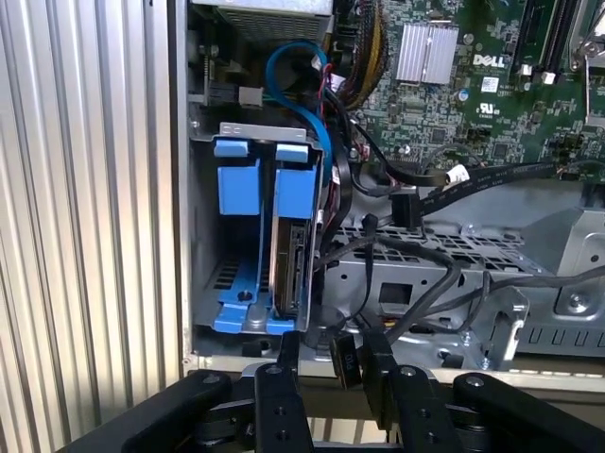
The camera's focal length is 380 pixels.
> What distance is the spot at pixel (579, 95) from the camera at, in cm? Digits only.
31.2
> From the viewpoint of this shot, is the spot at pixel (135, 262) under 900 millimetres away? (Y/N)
Y
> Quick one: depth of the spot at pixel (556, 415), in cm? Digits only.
8.9
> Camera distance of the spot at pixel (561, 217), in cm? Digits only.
28.0
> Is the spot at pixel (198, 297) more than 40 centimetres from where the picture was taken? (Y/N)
N
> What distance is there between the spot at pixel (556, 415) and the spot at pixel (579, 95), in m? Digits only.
0.323
